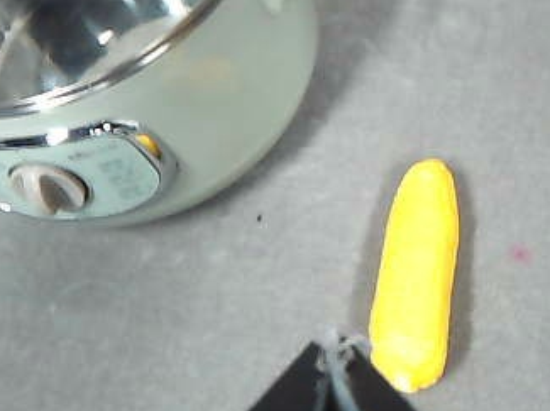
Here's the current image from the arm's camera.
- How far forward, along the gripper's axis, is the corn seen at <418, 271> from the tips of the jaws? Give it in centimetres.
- 24.1cm from the fingertips.
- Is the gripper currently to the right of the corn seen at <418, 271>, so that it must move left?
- no
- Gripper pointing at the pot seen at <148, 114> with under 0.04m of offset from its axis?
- no
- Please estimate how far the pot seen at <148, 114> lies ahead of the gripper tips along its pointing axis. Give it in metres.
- 0.262m from the fingertips.
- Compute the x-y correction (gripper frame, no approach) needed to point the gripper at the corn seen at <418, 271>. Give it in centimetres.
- Go 4.2cm to the right and 9.9cm down.
